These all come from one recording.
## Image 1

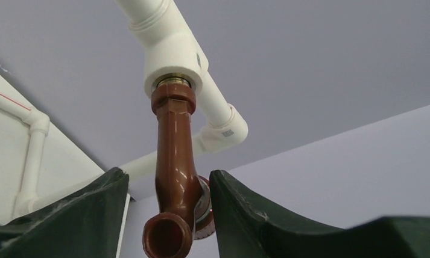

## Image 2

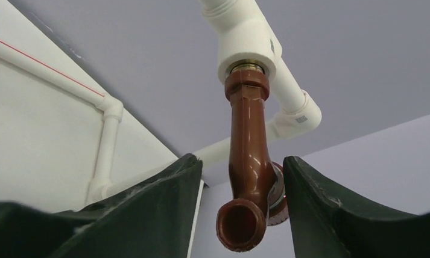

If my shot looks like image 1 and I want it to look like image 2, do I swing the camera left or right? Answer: Left.
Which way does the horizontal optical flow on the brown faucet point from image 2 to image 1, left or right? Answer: Left.
